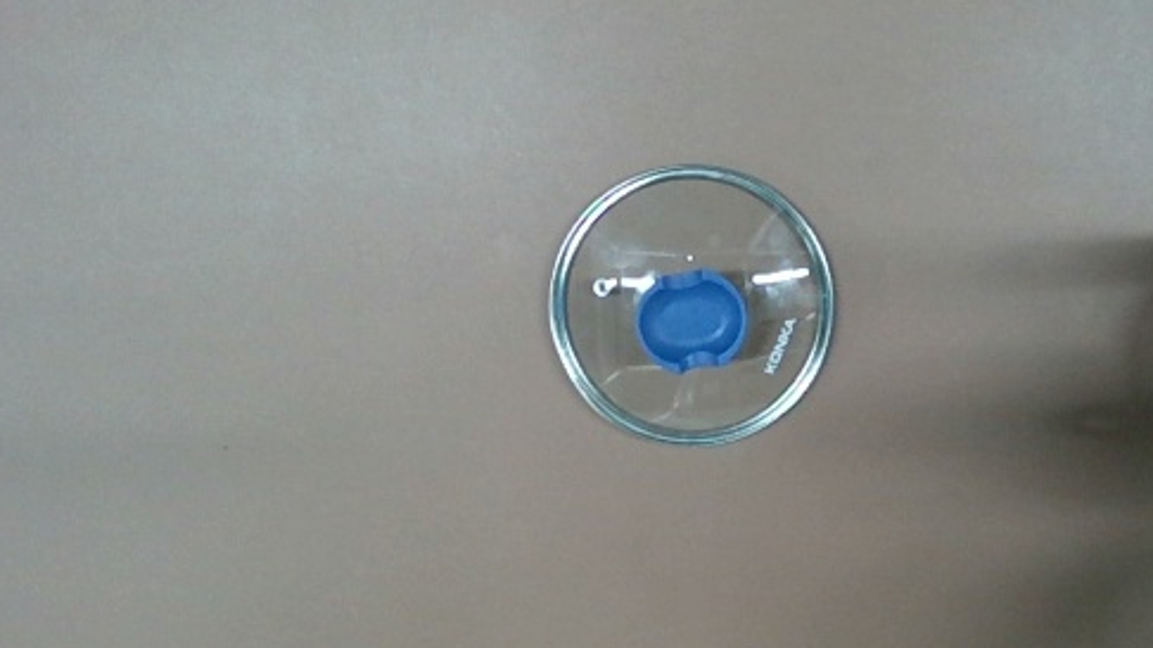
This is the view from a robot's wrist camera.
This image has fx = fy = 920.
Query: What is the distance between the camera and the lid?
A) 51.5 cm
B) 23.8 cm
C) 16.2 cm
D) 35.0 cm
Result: A) 51.5 cm
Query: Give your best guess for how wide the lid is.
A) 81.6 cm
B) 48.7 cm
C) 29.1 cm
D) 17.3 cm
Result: D) 17.3 cm
